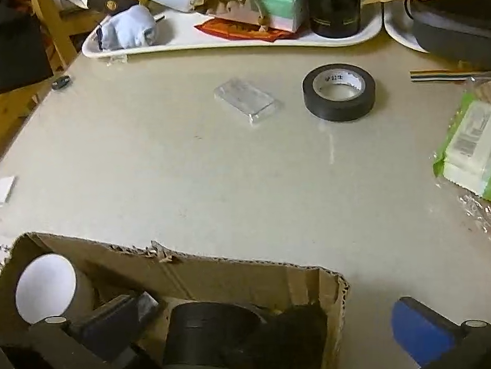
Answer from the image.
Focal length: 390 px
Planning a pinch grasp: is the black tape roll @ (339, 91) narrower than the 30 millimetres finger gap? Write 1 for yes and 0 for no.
0

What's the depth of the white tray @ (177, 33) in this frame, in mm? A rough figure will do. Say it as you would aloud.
four hundred ninety-five millimetres

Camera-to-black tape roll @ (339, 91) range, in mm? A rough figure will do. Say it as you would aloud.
three hundred eighty-two millimetres

